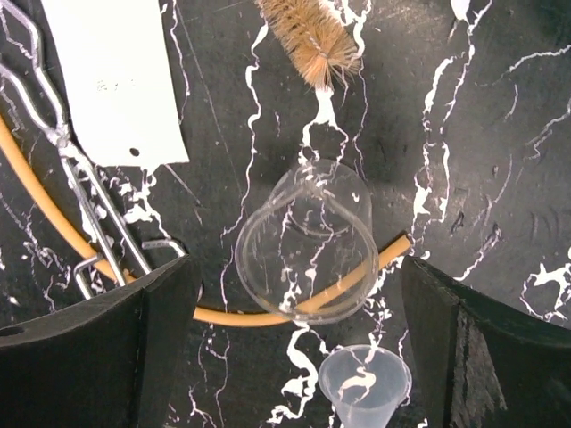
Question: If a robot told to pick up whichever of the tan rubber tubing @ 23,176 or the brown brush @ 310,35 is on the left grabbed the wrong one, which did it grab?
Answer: The brown brush

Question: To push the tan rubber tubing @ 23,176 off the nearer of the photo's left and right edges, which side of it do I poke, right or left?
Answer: Right

